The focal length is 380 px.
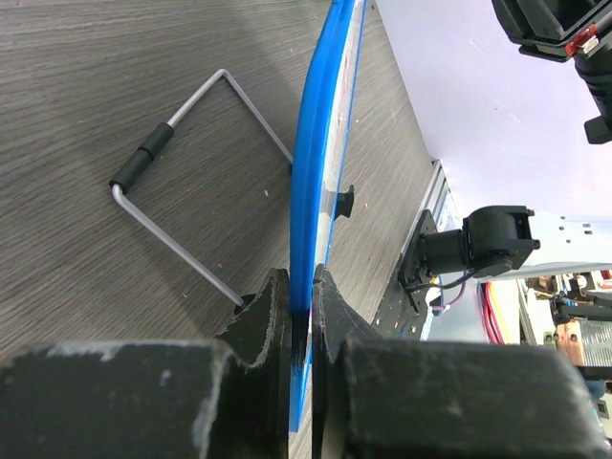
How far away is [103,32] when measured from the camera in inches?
8.22

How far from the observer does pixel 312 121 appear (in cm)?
9.1

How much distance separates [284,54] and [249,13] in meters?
0.051

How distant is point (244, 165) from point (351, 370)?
0.264m

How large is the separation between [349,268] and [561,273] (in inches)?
12.07

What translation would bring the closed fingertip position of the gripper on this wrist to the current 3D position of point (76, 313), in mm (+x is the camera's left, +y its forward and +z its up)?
(102, 22, -19)

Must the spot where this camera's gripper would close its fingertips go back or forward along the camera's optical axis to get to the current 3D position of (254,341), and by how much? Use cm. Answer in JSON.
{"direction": "back", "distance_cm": 7.2}

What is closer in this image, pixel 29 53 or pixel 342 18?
pixel 342 18

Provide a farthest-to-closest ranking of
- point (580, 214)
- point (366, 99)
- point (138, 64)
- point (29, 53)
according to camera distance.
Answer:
point (580, 214) → point (366, 99) → point (138, 64) → point (29, 53)

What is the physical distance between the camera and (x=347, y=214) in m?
0.372

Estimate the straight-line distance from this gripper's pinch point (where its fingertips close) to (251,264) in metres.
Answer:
0.129

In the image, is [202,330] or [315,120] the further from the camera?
[202,330]

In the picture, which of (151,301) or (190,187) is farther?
(190,187)

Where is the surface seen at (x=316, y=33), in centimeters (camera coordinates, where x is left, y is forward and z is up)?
(-1.2, 43.9, 23.3)

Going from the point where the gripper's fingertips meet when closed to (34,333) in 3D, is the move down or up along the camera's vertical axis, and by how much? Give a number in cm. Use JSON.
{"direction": "down", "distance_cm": 2.5}

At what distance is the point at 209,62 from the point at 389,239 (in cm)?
32.4

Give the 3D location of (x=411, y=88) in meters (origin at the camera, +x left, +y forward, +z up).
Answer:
(-0.205, 0.733, 0.281)

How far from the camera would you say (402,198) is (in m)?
0.578

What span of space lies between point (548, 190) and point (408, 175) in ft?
1.036

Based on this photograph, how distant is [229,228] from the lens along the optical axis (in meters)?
0.261

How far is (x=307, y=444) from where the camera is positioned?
28.2cm

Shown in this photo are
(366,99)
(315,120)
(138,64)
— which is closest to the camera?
(315,120)

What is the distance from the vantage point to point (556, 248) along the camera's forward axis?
0.473 meters

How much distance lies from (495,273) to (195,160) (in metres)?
0.424

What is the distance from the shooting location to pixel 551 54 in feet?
0.799

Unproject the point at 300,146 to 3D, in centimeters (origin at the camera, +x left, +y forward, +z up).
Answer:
(0.2, 9.4, 2.1)

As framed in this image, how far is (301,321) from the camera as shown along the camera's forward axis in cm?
11.1
